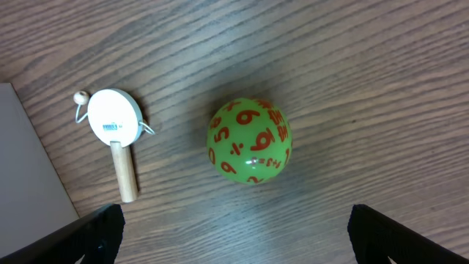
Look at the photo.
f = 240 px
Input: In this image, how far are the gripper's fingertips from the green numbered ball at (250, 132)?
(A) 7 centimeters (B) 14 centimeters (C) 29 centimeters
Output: A
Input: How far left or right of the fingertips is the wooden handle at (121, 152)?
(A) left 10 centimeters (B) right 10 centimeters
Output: A
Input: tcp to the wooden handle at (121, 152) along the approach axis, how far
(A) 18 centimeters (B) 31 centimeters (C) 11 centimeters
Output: C
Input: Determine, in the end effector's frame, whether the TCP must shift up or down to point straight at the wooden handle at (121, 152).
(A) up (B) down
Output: B
